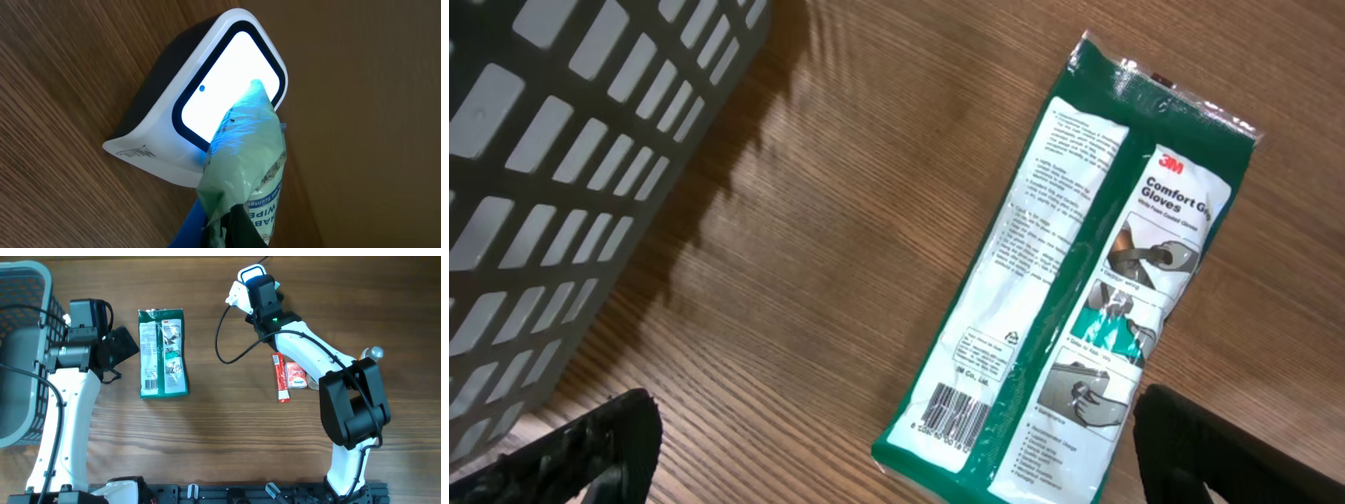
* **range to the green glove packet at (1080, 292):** 279 mm
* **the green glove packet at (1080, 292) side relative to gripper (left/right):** Right
